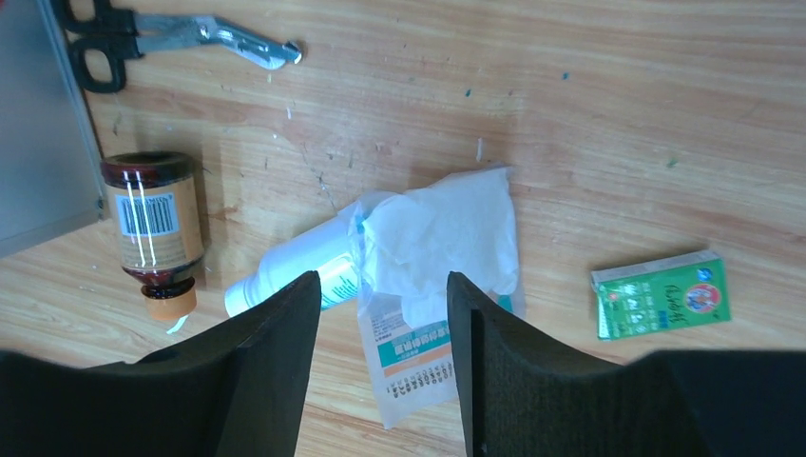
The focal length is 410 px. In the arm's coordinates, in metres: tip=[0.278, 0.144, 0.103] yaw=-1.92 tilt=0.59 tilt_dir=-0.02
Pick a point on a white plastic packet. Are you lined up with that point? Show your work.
White plastic packet: at (410, 228)
Spot straight below the gripper: (405, 243)
Gap right in the image ≈ 0.002 m
Gap up in the image ≈ 0.007 m
Image right, in the arm's axes = (cos(yaw), sin(yaw)) = (cos(-1.92), sin(-1.92)) = (-0.342, -0.940)
Image up, in the arm's axes = (-sin(yaw), cos(yaw)) = (0.940, -0.342)
Move = gap right × image right + gap up × image up = 0.002 × (-0.342, -0.940) + 0.007 × (0.940, -0.342) = (0.006, -0.004) m
Goal = tip + move = (0.278, 0.144) + (0.006, -0.004) = (0.284, 0.140) m
Length of the move = √(0.006² + (-0.004)²) = 0.007 m
Lined up (within 0.02 m)? 0.007 < 0.02, so yes
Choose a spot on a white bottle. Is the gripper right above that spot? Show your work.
White bottle: at (315, 251)
Spot straight below the gripper: (405, 243)
Gap right in the image ≈ -0.048 m
Gap up in the image ≈ -0.011 m
Image right, in the arm's axes = (cos(yaw), sin(yaw)) = (cos(-1.92), sin(-1.92)) = (-0.342, -0.940)
Image up, in the arm's axes = (-sin(yaw), cos(yaw)) = (0.940, -0.342)
Move = gap right × image right + gap up × image up = -0.048 × (-0.342, -0.940) + (-0.011) × (0.940, -0.342) = (0.006, 0.049) m
Goal = tip + move = (0.278, 0.144) + (0.006, 0.049) = (0.284, 0.193) m
Length of the move = √(0.006² + 0.049²) = 0.049 m
Lined up (within 0.02 m)? 0.049 ≥ 0.02, so no
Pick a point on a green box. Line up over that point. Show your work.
Green box: at (659, 295)
Spot straight below the gripper: (405, 243)
Gap right in the image ≈ 0.121 m
Gap up in the image ≈ -0.027 m
Image right, in the arm's axes = (cos(yaw), sin(yaw)) = (cos(-1.92), sin(-1.92)) = (-0.342, -0.940)
Image up, in the arm's axes = (-sin(yaw), cos(yaw)) = (0.940, -0.342)
Move = gap right × image right + gap up × image up = 0.121 × (-0.342, -0.940) + (-0.027) × (0.940, -0.342) = (-0.067, -0.105) m
Goal = tip + move = (0.278, 0.144) + (-0.067, -0.105) = (0.211, 0.039) m
Length of the move = √((-0.067)² + (-0.105)²) = 0.125 m
Lined up to begin with (within 0.02 m)? 0.125 ≥ 0.02, so no
